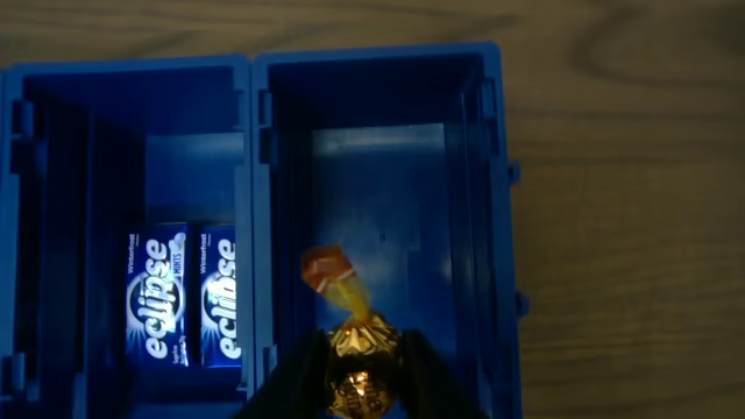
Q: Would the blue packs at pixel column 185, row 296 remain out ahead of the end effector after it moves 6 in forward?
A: nope
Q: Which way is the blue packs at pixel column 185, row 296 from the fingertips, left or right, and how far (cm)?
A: 10 cm left
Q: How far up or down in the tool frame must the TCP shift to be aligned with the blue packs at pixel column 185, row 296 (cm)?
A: 6 cm down
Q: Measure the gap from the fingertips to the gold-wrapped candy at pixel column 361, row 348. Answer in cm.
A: 2 cm
